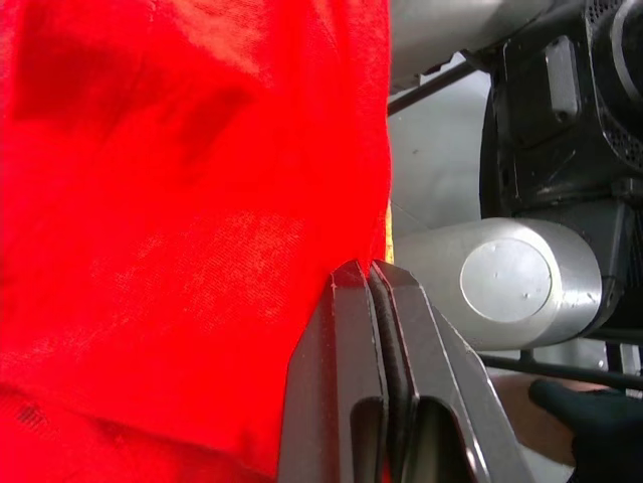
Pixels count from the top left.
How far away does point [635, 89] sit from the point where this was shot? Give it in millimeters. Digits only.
201

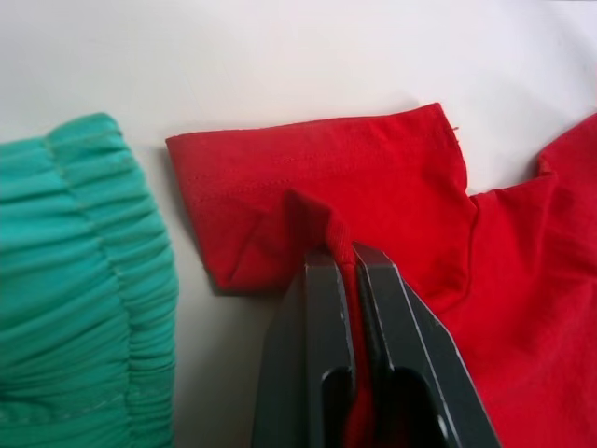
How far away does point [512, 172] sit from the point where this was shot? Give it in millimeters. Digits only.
168

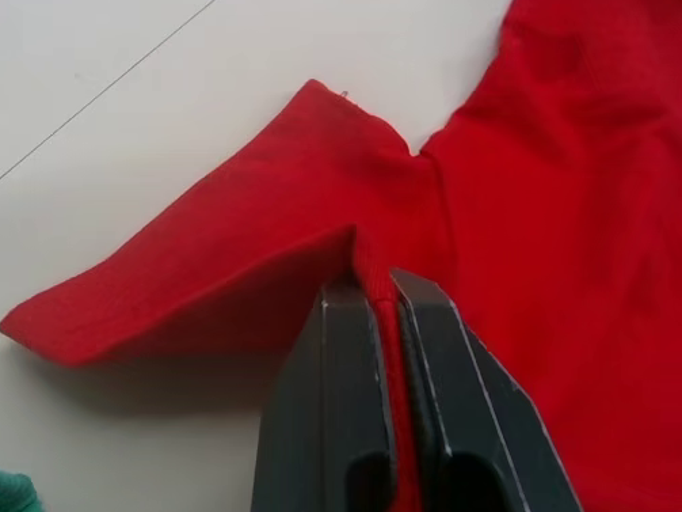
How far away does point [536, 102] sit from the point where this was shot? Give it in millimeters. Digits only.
181

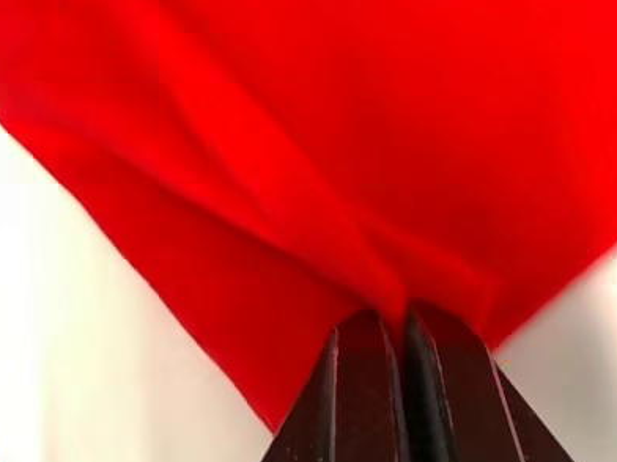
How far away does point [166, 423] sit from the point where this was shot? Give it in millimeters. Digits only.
125

